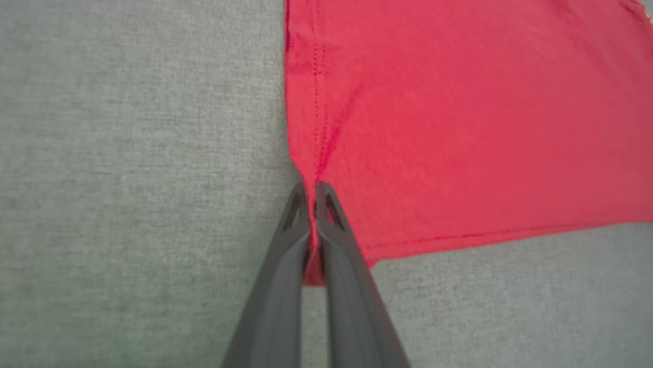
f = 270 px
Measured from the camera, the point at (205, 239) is 99 millimeters away.
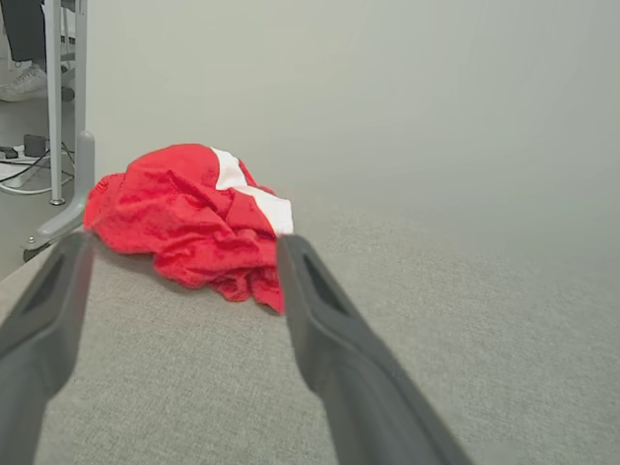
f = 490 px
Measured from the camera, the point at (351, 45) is 764 millimeters away.
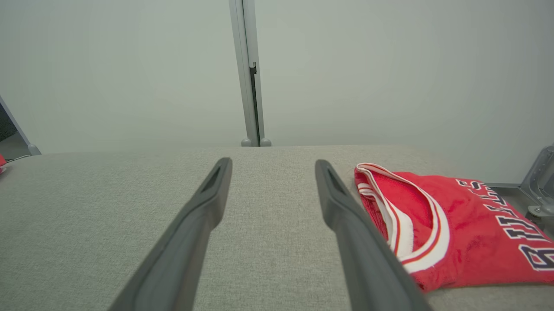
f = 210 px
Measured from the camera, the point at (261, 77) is 658 millimeters away.
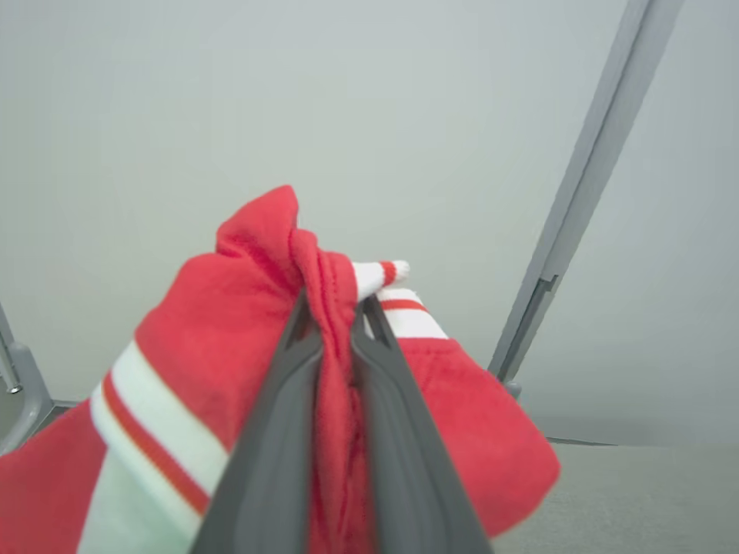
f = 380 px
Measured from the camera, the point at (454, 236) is 635 millimeters away.
